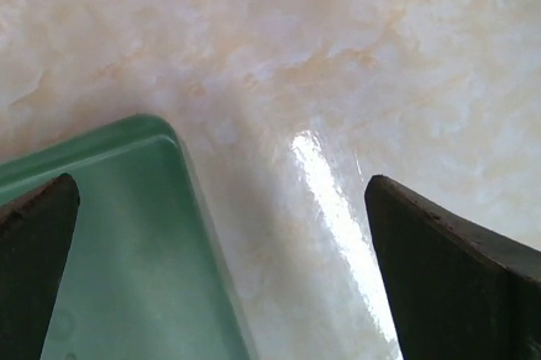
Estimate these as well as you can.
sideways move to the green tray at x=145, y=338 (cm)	4 to the left
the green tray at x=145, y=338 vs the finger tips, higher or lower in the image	lower
